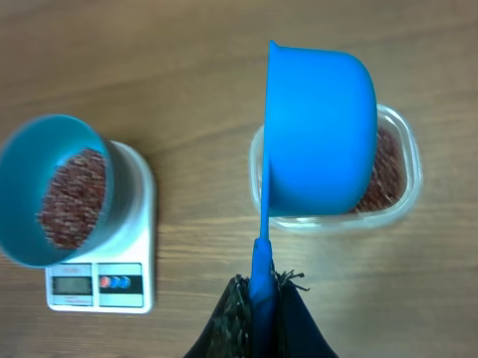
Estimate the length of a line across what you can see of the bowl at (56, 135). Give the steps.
Actual size ≈ 16.5 cm
Opposite edges: (6, 255), (99, 135)
Size in pixels = √((99 − 6)² + (255 − 135)²) = 152 px
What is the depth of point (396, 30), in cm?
39.0
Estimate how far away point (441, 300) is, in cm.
33.2
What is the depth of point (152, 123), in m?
0.449
